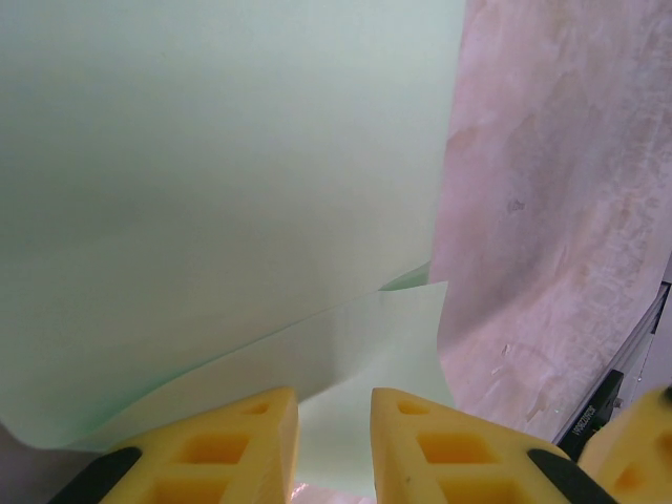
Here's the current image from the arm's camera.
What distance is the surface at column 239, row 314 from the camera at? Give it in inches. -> ~3.0 in.
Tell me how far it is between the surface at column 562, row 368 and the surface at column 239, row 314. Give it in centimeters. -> ~25.9 cm.
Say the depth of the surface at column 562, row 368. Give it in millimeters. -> ~264 mm.
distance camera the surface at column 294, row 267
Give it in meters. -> ~0.081 m.
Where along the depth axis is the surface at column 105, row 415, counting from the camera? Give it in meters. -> ~0.064 m.
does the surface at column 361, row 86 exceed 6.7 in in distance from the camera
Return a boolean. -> False
